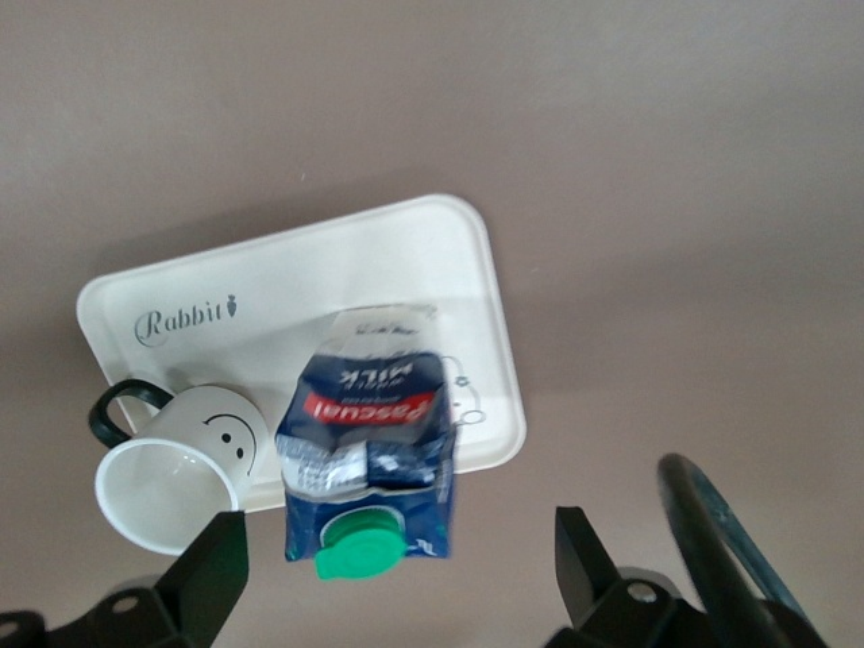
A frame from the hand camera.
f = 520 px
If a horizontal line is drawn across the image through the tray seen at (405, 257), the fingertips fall below it.
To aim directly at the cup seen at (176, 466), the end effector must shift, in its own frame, down.
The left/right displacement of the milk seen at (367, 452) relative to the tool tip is 1.7 cm to the left.
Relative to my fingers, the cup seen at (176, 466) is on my left.
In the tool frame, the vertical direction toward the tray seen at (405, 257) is up.
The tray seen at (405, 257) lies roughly 22.9 cm from the fingertips.
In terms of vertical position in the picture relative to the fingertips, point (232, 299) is further up.
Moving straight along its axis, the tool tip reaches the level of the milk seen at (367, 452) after 5.5 cm.
